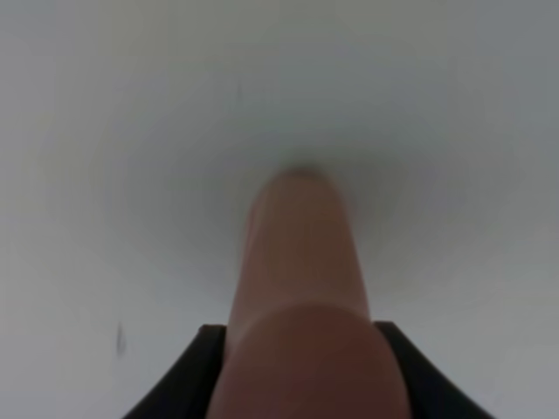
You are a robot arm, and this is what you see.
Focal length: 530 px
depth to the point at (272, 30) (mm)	151
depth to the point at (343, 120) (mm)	160
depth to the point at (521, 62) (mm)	154
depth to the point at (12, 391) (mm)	195
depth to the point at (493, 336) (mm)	186
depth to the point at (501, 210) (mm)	170
